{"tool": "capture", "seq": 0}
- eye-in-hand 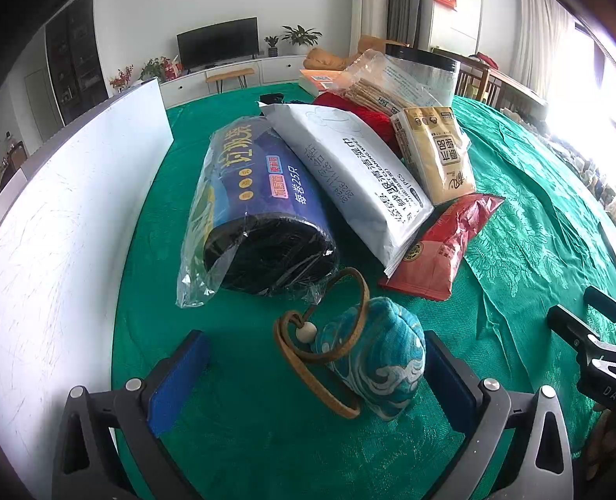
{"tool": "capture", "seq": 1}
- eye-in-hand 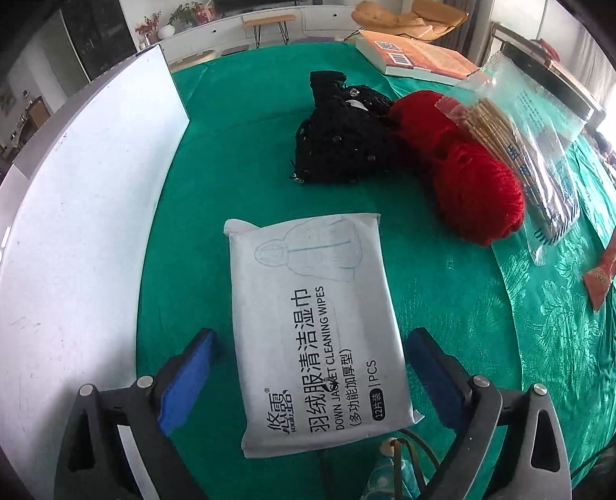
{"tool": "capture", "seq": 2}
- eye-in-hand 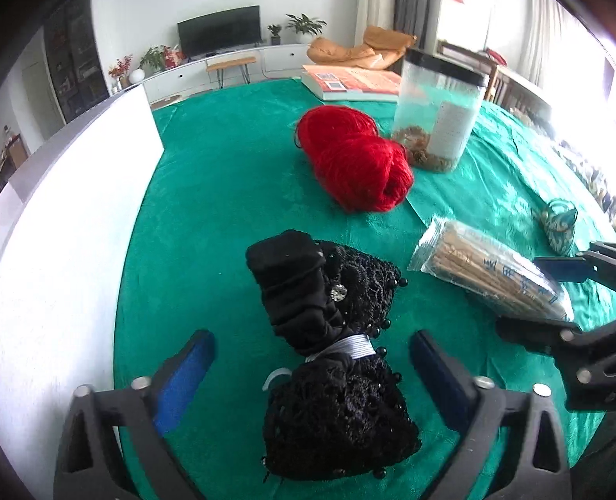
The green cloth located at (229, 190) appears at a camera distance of nineteen centimetres.
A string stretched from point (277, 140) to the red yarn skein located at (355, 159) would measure thirteen centimetres.
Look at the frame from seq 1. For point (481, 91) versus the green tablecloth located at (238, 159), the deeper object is the green tablecloth located at (238, 159).
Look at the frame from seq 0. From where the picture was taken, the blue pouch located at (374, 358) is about eight centimetres away.
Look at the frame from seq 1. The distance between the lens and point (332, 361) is nine centimetres.
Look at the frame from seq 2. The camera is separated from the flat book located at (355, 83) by thirty-three centimetres.
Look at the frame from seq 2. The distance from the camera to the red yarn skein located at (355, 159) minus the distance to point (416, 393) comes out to four centimetres.
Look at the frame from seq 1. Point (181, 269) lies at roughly thirteen centimetres from the camera.
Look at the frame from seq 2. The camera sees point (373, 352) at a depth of nine centimetres.
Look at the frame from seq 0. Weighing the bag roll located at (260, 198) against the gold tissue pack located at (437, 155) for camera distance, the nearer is the bag roll.
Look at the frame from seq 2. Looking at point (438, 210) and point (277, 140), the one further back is point (277, 140).
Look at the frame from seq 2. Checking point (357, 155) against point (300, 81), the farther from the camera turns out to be point (300, 81).
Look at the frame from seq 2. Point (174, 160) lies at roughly twenty-three centimetres from the camera.
